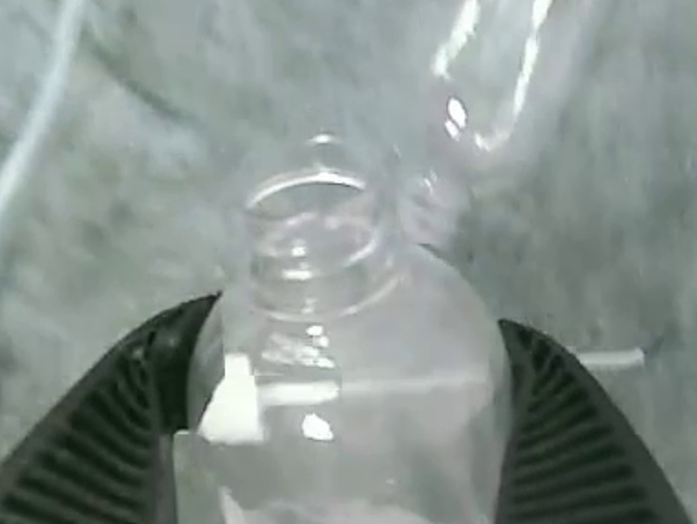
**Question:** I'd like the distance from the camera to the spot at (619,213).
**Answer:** Approximately 0.226 m

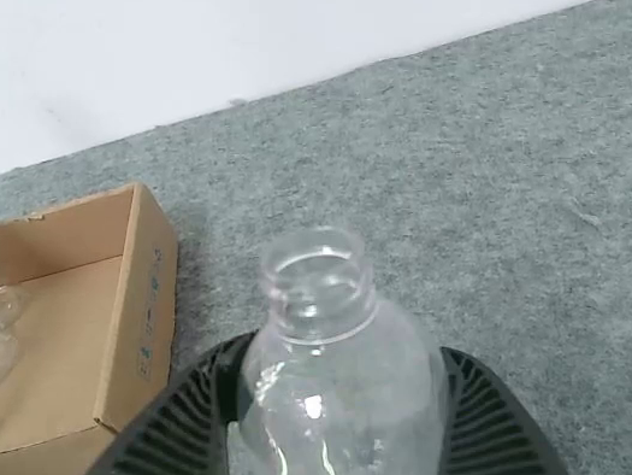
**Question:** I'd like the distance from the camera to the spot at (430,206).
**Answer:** Approximately 0.325 m

